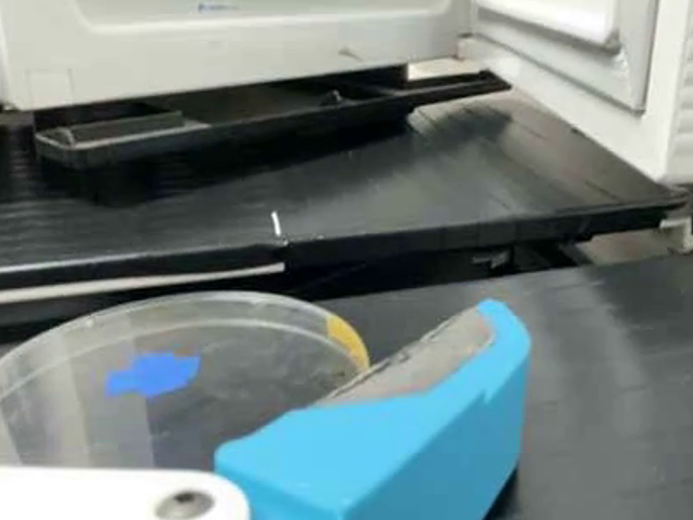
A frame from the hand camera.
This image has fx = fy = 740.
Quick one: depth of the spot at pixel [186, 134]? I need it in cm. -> 36.8 cm
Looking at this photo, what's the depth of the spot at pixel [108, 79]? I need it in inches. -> 14.9 in
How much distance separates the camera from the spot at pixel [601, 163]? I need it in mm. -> 388 mm
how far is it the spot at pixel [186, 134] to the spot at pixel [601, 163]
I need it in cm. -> 21.3 cm
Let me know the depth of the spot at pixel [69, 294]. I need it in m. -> 0.303 m
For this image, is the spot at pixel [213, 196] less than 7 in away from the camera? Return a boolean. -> false
